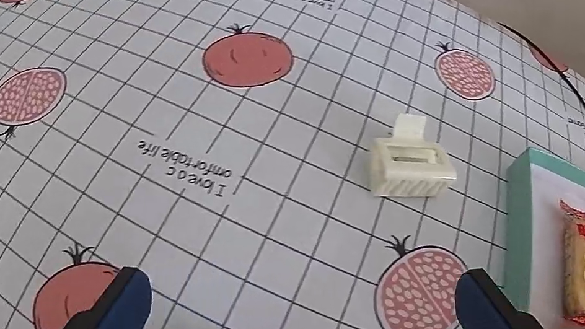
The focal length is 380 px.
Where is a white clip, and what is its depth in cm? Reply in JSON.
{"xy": [407, 166], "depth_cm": 22.6}
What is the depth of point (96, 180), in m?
0.220
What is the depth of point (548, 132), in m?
0.312
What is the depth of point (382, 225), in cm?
23.8
